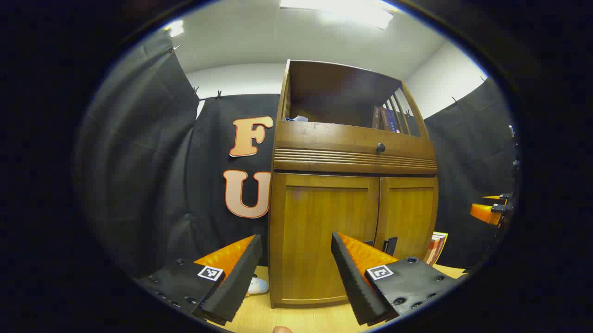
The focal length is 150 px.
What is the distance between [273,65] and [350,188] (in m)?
2.337

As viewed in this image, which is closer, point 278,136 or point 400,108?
point 278,136

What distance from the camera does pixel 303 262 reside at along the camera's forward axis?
1.024 ft

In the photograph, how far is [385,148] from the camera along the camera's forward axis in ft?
1.178

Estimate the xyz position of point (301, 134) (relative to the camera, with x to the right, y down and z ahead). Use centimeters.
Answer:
(1.5, -10.1, 37.7)

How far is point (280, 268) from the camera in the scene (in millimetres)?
304

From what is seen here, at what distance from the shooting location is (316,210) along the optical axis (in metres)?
0.343

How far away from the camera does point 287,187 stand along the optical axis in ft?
1.144

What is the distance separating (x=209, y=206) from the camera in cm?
83.7

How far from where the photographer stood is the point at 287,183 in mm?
350

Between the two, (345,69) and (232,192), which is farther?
(232,192)

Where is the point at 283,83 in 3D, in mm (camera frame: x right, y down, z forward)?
(-45, -366, 474)

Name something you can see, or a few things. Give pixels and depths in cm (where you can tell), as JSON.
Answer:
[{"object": "cabinet", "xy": [352, 184], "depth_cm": 35.4}, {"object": "round knob", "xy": [381, 148], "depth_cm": 35.8}, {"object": "pale wood floor", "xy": [287, 319]}]

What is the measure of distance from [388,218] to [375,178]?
0.469 feet

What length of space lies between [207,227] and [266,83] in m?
1.657

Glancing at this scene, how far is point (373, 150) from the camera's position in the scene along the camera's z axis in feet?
1.210

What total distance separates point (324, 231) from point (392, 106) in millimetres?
845
